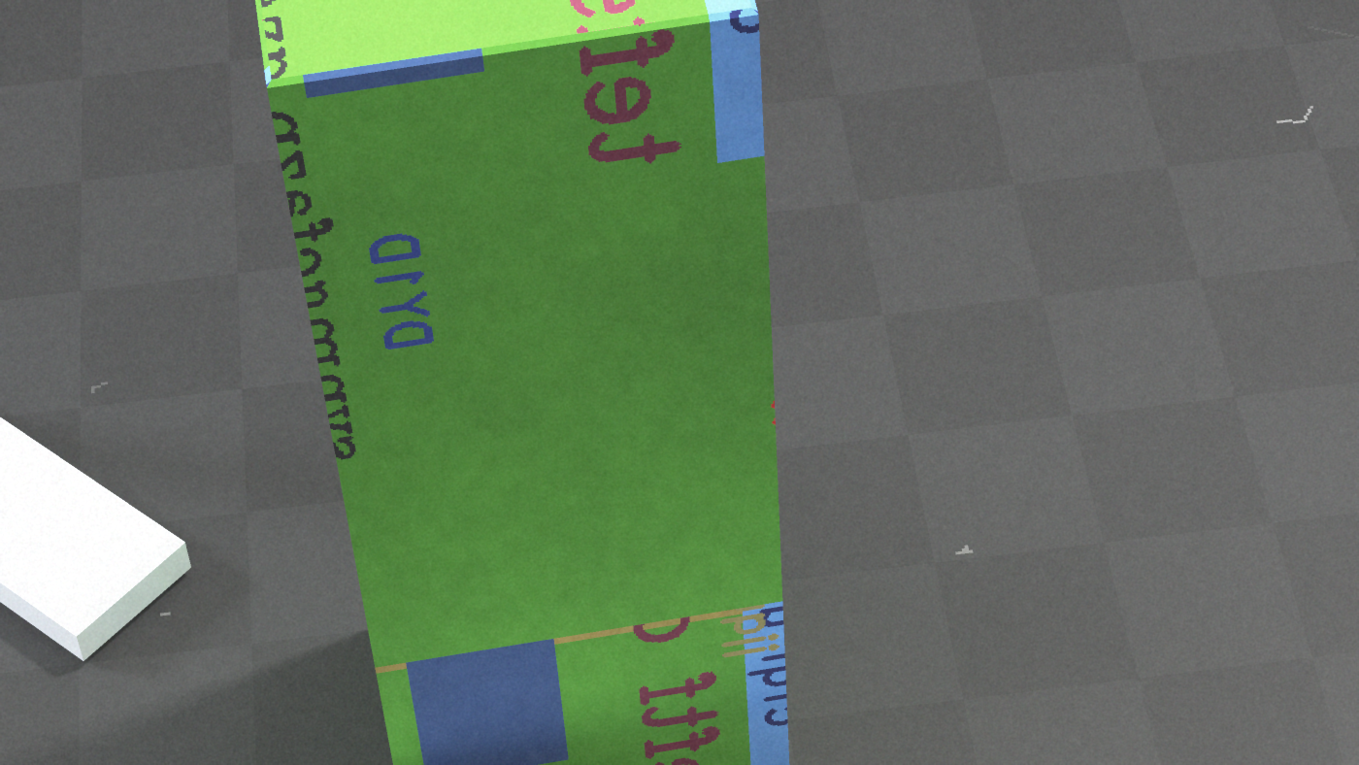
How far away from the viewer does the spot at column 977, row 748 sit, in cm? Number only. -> 66.3
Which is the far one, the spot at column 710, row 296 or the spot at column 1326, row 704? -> spot at column 1326, row 704
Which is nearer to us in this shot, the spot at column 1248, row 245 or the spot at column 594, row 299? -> spot at column 594, row 299
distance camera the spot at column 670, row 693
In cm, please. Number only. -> 61.5
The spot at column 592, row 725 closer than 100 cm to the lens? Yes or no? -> Yes
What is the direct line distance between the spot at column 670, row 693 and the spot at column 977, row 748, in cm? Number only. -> 7.7
